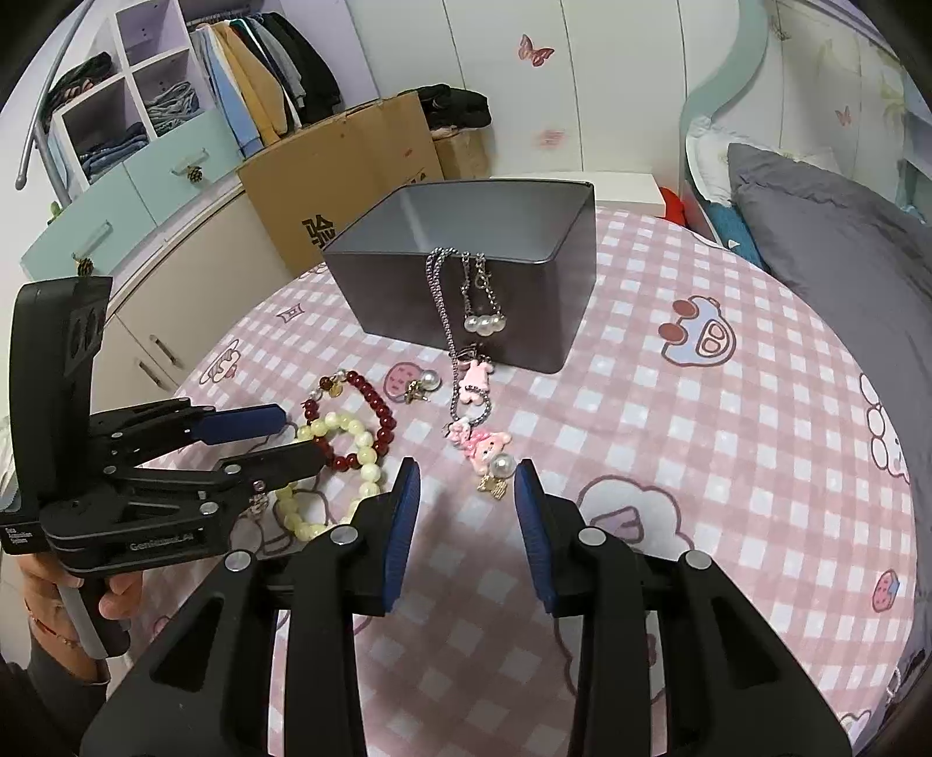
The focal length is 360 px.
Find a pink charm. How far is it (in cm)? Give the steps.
Pixel: (477, 374)
Edge pixels: (469, 403), (479, 362)
Span in pixels = √((479 - 469)² + (403 - 362)²) = 42 px
Physical span ≈ 2.3 cm
Distance = focal length × physical span / span in pixels = 360 × 2.3 / 42 = 19.7 cm
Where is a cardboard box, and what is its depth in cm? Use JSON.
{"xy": [309, 185], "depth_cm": 71.8}
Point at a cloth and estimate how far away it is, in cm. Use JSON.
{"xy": [735, 456], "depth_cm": 12.8}
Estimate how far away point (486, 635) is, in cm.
11.0
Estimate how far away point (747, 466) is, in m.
0.123
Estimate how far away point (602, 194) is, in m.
0.969
